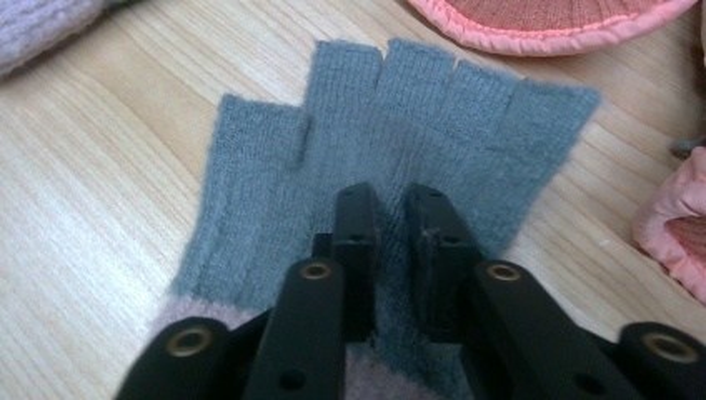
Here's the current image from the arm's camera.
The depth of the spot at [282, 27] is 14 centimeters.
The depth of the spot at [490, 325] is 6 centimeters.
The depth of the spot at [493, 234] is 10 centimeters.
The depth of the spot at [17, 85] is 13 centimeters.
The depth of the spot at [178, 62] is 14 centimeters.
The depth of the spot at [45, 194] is 12 centimeters.
